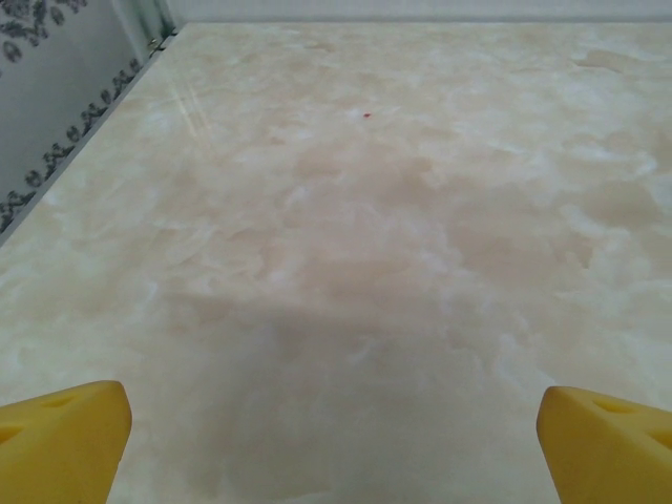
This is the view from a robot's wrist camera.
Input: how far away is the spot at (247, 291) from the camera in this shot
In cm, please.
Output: roughly 21.3 cm
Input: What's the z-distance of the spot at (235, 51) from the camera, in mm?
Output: roughly 362 mm
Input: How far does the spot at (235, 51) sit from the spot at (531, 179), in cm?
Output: roughly 27.1 cm
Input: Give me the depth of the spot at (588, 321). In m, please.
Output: roughly 0.184 m
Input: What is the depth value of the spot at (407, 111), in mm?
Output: roughly 286 mm
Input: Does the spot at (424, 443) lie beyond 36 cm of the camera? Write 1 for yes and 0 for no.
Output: 0
